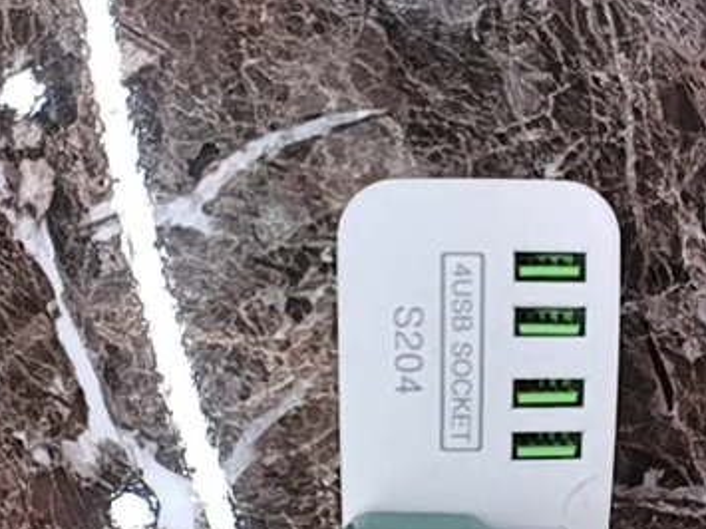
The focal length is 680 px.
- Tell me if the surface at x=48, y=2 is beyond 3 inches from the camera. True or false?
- True
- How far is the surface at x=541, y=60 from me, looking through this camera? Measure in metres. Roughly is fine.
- That's 0.14 metres.
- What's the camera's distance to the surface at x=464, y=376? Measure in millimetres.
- About 113 millimetres from the camera.
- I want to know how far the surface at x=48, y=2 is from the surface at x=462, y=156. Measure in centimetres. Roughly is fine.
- Close to 11 centimetres.
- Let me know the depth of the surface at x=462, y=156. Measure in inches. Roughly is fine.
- It's 6 inches away.
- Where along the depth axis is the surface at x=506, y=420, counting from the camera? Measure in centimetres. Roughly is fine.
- The camera is 11 centimetres from the surface at x=506, y=420.
